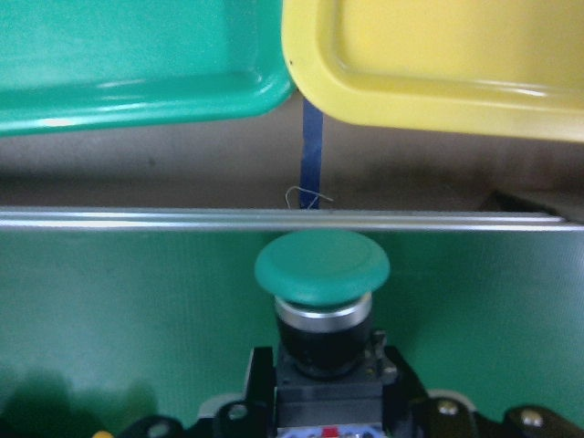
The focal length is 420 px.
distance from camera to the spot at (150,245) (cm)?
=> ~15.5 cm
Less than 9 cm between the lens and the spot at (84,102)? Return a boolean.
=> False
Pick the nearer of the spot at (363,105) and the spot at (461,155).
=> The spot at (363,105)
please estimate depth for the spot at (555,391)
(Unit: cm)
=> ~17.7 cm
